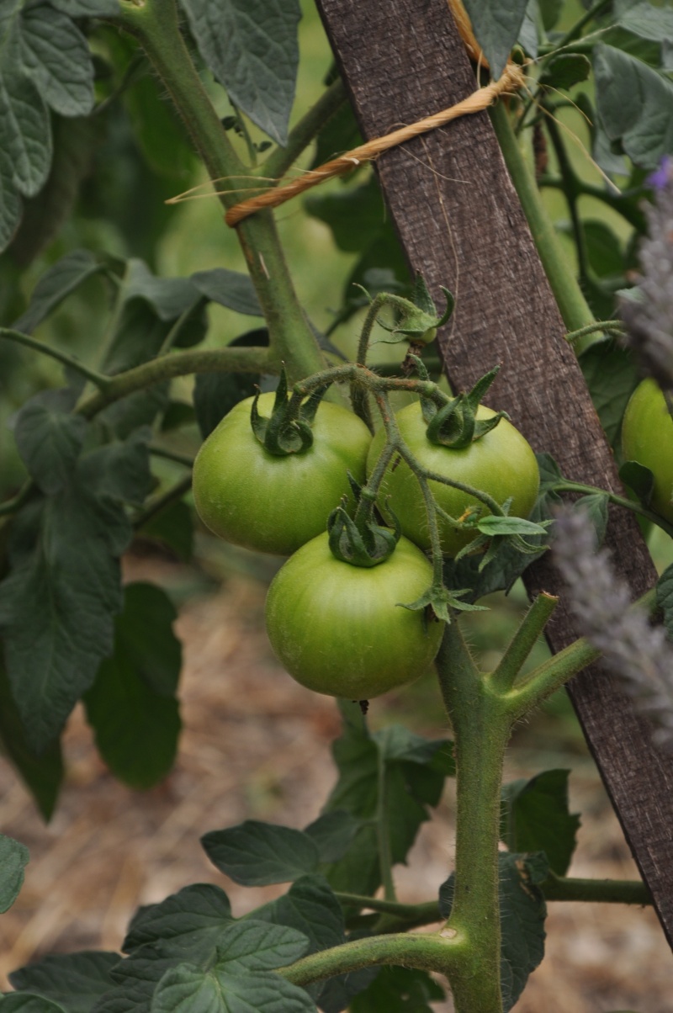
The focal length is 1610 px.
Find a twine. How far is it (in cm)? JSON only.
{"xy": [378, 145], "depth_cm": 58.7}
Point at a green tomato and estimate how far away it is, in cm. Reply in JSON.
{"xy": [277, 482], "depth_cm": 53.7}
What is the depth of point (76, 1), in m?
0.574
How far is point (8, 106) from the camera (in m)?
0.581
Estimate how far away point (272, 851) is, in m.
0.628
